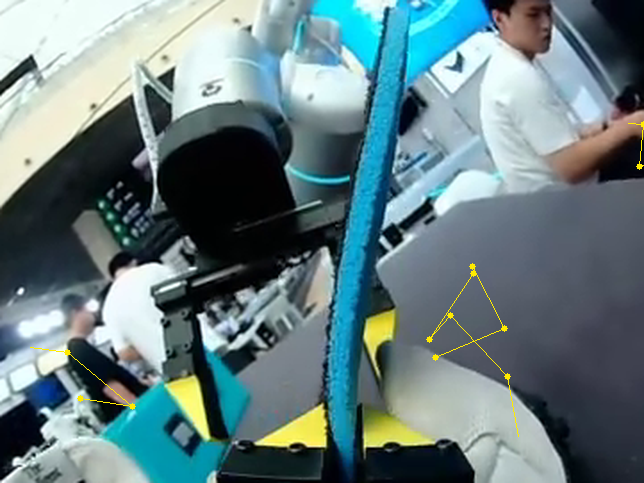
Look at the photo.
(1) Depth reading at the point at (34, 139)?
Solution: 4201 mm
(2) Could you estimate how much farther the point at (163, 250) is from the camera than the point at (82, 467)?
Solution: 5991 mm
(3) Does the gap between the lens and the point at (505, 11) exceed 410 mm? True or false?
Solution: true
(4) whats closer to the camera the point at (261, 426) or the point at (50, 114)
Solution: the point at (261, 426)
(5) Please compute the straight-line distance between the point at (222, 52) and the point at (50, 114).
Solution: 5749 mm
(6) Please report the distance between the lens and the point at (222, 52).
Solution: 286 mm
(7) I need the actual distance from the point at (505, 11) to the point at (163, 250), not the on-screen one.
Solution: 6246 mm
